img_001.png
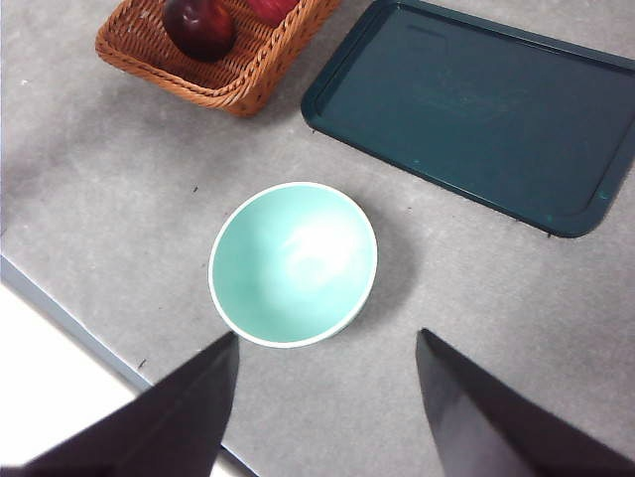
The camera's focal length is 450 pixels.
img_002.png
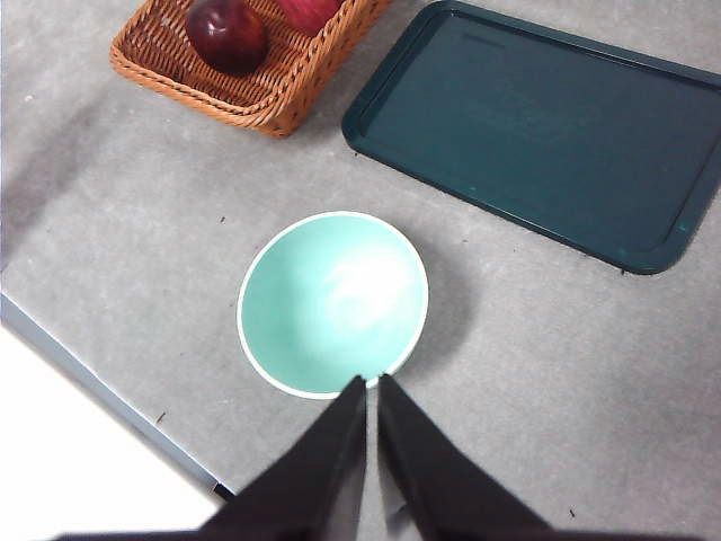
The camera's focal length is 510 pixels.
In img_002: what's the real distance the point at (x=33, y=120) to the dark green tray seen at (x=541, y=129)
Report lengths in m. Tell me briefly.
Looks like 0.496 m.
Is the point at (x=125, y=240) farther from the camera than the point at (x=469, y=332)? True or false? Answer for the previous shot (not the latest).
true
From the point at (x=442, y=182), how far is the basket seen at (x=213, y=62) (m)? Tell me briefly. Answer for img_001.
0.268 m
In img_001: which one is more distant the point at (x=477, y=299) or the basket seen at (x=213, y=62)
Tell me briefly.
The basket seen at (x=213, y=62) is more distant.
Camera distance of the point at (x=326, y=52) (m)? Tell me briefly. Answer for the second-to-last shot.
Its depth is about 0.445 m.
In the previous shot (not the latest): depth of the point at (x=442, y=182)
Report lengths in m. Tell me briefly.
It's roughly 0.358 m from the lens.
